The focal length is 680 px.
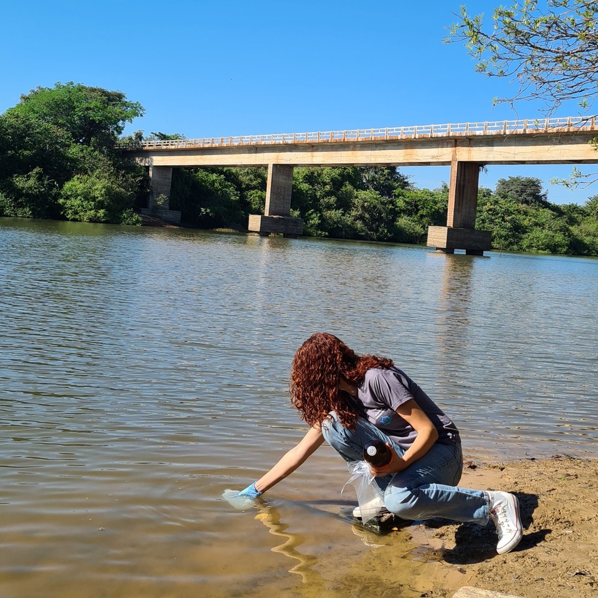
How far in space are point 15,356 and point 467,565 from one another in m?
5.42

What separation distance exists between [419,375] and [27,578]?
559 cm

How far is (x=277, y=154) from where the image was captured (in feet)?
189

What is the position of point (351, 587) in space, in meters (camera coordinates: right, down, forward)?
(0.25, 1.37, 3.21)

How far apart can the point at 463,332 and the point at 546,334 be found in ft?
5.58

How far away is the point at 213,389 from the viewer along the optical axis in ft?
21.5

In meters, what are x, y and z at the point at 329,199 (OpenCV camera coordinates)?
(3.34, -11.00, 74.94)

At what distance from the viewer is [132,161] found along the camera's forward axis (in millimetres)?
68938

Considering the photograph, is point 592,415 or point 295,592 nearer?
point 295,592

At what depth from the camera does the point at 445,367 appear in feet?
28.2

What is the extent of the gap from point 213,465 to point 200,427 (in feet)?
2.49

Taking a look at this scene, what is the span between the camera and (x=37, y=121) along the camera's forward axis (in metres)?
59.6

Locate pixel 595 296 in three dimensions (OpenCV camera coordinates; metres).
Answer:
(9.59, -0.09, 21.92)

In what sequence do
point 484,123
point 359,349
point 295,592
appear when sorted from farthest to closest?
point 484,123 > point 359,349 > point 295,592

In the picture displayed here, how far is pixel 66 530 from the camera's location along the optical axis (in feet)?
11.5

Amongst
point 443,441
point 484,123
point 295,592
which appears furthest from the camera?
point 484,123

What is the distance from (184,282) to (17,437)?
37.9 ft

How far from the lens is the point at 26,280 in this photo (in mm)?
13703

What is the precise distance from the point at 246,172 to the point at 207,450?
72.4 meters

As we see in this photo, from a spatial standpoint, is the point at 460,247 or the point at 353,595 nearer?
the point at 353,595

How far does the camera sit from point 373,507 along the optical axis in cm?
385

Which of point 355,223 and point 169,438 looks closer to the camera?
point 169,438

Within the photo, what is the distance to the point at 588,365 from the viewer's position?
9305mm
